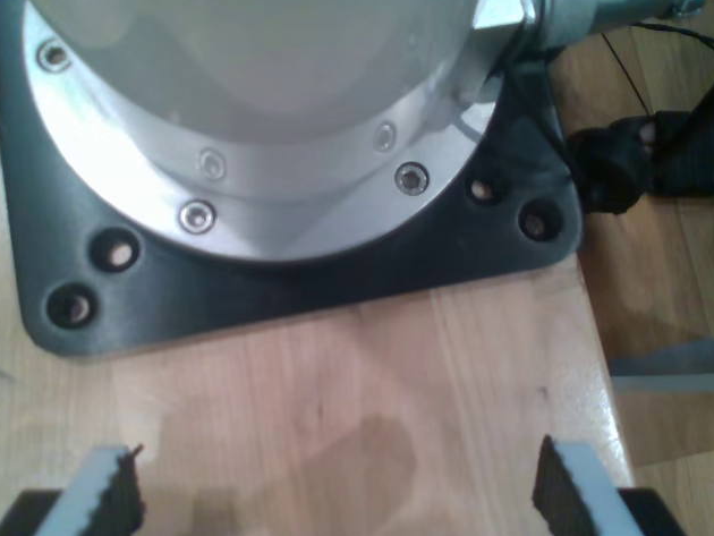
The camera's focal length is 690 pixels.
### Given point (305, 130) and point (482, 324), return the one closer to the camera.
point (305, 130)

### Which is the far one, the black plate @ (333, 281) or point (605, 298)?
point (605, 298)

